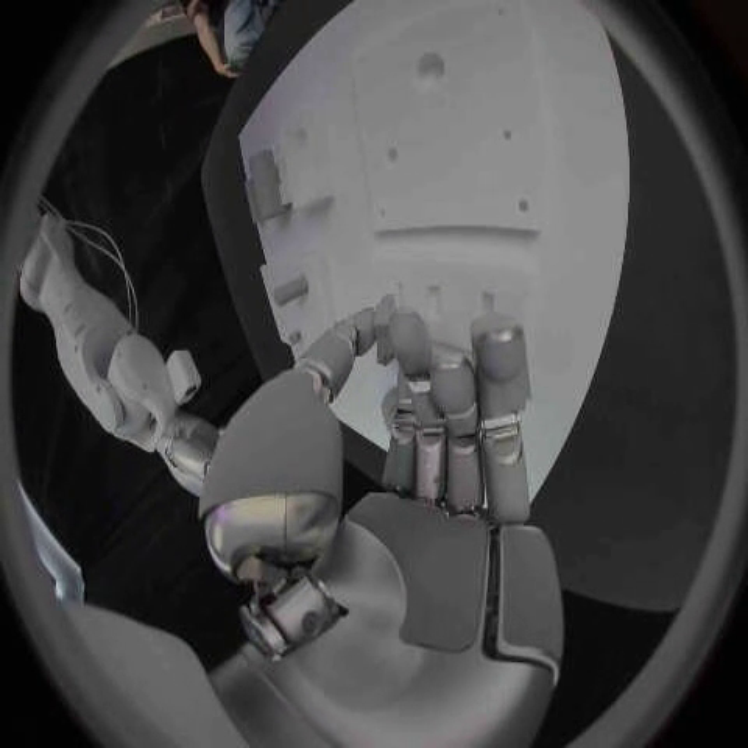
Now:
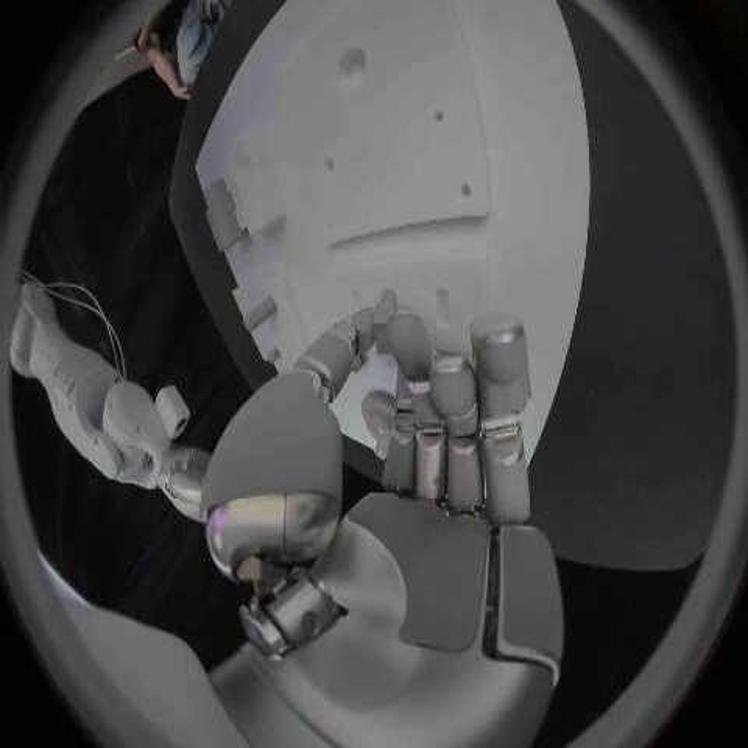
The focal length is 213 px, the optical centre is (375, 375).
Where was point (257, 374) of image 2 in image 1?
[270, 360]
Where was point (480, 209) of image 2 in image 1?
[535, 224]
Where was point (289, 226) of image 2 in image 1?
[335, 208]
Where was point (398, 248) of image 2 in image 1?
[448, 248]
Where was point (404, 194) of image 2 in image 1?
[463, 197]
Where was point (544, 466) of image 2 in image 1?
[557, 485]
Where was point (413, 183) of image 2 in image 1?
[474, 189]
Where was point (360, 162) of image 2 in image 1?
[424, 159]
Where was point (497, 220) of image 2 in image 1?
[545, 239]
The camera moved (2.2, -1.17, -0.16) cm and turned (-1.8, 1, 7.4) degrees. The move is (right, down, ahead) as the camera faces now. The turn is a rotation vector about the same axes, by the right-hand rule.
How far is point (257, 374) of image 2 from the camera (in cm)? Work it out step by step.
Match in image 1: (270, 360)
Lens distortion: too large to triangulate
Estimated depth ≈ 39.9 cm
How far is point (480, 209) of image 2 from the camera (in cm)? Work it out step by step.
Match in image 1: (535, 224)
Lens distortion: too large to triangulate
Estimated depth ≈ 8.4 cm
